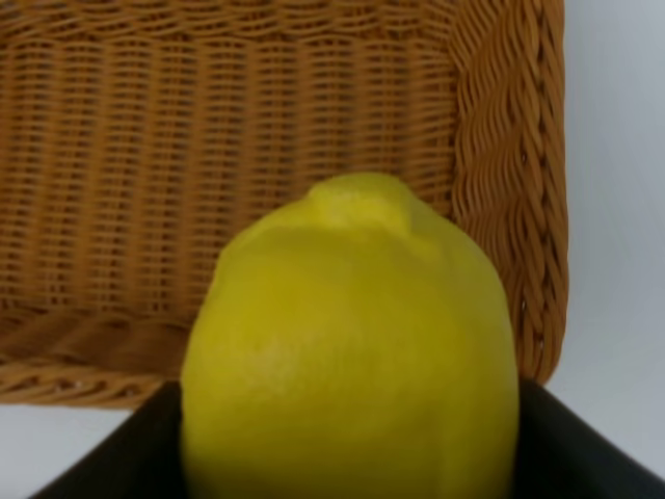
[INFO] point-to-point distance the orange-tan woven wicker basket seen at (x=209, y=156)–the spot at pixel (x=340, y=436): 8.7 inches.
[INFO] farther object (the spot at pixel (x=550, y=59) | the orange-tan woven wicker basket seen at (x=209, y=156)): The orange-tan woven wicker basket seen at (x=209, y=156).
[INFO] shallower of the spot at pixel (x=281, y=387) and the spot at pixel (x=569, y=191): The spot at pixel (x=281, y=387).
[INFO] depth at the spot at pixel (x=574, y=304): 10.7 inches.
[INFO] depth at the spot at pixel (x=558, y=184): 8.4 inches.
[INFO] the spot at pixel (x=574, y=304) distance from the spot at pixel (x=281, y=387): 8.5 inches.
